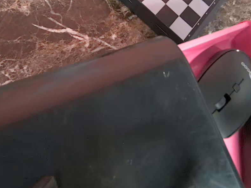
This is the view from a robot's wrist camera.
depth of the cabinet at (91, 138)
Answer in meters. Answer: around 0.117 meters
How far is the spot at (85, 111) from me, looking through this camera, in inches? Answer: around 4.7 inches
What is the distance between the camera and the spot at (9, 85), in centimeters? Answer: around 12.9 centimeters
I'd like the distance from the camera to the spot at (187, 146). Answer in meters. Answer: around 0.119 meters
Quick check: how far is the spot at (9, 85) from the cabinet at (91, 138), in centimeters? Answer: around 5.4 centimeters
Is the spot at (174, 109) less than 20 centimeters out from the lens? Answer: yes
